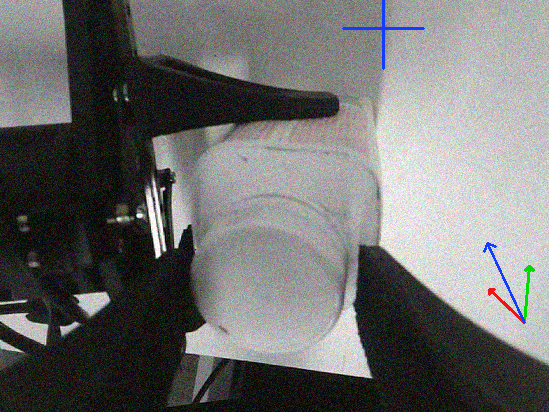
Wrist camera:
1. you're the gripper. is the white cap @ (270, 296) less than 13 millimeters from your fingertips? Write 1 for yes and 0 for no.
0
